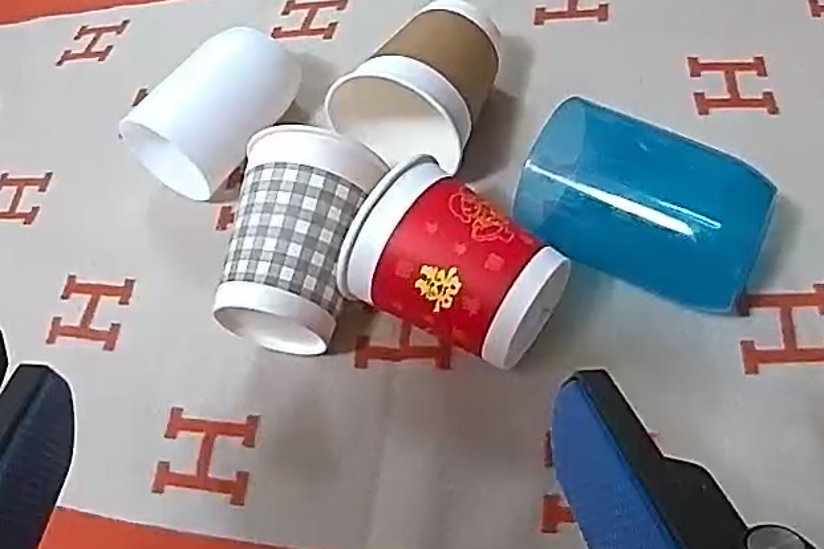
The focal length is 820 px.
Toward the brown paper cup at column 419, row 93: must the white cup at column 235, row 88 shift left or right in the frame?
right
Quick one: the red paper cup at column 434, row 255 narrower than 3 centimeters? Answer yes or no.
no
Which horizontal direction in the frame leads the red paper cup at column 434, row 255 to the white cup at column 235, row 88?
left
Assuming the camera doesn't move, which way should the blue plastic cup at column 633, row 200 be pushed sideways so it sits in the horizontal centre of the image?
left
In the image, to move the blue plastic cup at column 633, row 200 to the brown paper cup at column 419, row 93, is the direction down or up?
up
